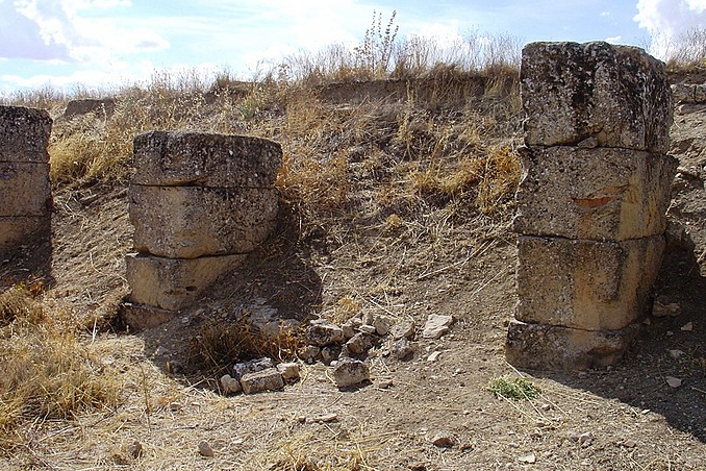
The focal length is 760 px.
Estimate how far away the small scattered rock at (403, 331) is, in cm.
528.5
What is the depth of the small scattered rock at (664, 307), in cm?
487.1
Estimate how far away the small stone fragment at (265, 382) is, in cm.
484.4
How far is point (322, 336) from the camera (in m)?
5.336
